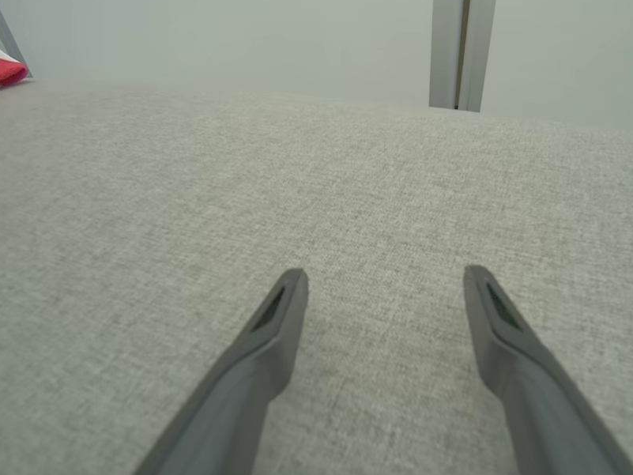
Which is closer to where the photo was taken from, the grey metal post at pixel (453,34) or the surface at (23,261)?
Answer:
surface at (23,261)
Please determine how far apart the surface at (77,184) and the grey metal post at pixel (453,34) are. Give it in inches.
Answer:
19.0
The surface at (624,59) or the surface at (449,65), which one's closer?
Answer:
surface at (624,59)
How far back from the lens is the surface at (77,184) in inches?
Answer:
7.9
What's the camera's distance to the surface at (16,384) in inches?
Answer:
4.5
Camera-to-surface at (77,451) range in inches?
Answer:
3.8
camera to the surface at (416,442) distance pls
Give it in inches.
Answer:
3.3
